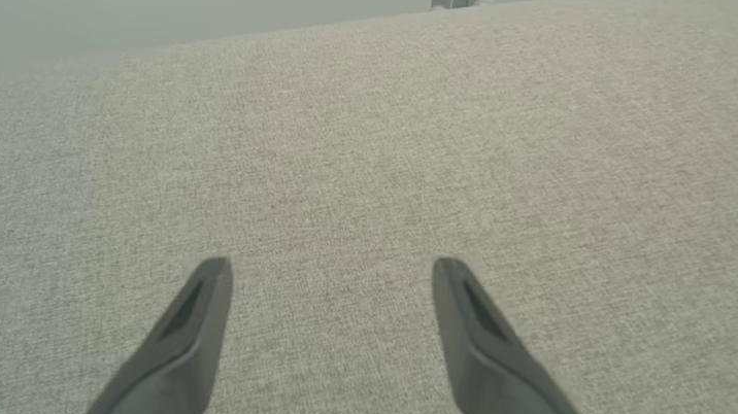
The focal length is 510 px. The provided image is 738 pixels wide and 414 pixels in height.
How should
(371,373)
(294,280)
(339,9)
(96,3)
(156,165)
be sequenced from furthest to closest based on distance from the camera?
1. (339,9)
2. (96,3)
3. (156,165)
4. (294,280)
5. (371,373)

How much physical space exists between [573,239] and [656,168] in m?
0.067

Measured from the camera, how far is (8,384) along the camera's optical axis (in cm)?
15.5

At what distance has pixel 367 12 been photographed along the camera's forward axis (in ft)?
2.329

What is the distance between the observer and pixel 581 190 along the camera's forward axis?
23.0cm

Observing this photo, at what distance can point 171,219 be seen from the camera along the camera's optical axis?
0.212 m

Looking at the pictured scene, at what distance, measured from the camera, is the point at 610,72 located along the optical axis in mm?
309

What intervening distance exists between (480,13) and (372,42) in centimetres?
10.1

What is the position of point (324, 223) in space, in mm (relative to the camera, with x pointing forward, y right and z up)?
(211, -19, -7)

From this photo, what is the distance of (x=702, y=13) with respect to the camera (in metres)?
0.392

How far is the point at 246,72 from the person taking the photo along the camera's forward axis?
1.035ft

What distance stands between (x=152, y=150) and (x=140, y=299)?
97 mm

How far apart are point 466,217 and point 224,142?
4.95 inches

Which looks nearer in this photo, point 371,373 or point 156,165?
point 371,373

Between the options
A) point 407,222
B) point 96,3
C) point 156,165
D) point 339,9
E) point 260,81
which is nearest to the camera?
point 407,222

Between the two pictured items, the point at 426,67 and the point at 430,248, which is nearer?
the point at 430,248

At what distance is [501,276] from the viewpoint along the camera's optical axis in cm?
19.4

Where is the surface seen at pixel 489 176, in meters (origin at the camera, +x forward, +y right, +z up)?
(0.235, 0.054, 0.013)

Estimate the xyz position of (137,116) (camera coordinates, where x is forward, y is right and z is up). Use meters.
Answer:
(0.276, -0.130, 0.051)

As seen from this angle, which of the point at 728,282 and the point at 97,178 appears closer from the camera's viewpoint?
the point at 728,282

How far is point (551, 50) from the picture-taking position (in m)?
0.333

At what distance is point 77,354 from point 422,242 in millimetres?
136

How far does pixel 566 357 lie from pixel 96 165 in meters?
0.225
